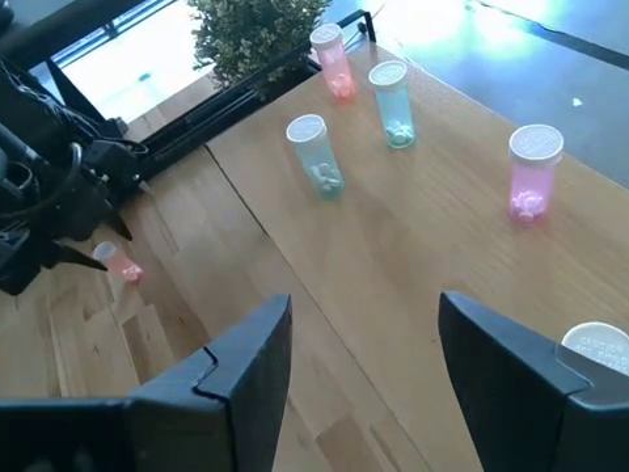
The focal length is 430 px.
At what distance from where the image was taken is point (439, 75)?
1859mm

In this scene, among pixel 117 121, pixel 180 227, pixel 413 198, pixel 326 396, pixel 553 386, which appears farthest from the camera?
pixel 117 121

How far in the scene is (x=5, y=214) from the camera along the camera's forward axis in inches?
13.76

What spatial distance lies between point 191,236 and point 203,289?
0.089 m

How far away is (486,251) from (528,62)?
1831mm

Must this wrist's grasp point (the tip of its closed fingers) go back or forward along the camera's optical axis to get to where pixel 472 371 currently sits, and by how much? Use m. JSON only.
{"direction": "back", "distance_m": 0.024}

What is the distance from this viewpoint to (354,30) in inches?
16.25

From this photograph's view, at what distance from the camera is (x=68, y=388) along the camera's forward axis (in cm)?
48.1

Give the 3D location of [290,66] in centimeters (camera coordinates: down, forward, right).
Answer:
(-20.9, 52.2, -2.9)

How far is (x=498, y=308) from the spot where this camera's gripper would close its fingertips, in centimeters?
15.7

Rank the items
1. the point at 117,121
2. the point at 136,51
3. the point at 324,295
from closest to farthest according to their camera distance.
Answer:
the point at 324,295 < the point at 117,121 < the point at 136,51

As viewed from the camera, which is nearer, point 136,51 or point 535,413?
point 535,413

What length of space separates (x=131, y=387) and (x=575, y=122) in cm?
163.7

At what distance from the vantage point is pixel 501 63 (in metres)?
1.780

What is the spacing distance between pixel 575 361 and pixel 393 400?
17.3 centimetres

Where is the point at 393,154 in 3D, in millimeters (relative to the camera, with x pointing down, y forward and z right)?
(-64, 330, 62)

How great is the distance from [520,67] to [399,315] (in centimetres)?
185.0

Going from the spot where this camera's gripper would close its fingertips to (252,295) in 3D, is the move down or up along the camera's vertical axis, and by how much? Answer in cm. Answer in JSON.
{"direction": "down", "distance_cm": 4.8}

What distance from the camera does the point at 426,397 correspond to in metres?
0.222

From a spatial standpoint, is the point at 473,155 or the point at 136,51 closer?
the point at 473,155

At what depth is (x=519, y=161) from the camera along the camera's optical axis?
220 mm

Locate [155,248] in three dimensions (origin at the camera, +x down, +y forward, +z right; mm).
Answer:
(16, 568, -210)

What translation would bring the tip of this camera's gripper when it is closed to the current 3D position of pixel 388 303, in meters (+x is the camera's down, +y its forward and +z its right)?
(0.023, 0.151, 0.030)

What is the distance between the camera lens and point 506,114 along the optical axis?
1610 mm

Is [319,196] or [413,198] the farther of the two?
[319,196]

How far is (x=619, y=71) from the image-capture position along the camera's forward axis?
1.557 metres

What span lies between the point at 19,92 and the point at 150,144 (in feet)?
0.856
